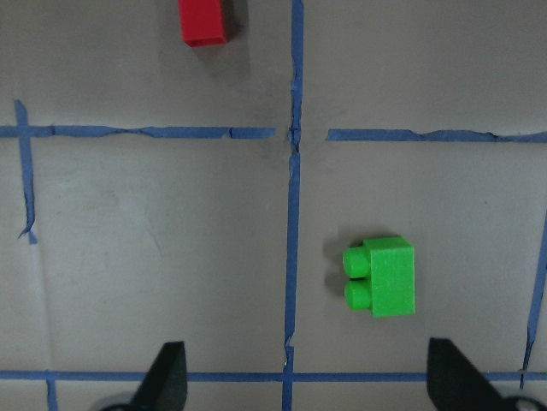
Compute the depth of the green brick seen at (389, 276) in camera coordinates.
Looks like 13.4 inches.
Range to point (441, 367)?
Roughly 5.2 inches.
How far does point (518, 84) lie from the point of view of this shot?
Looks like 13.4 inches.
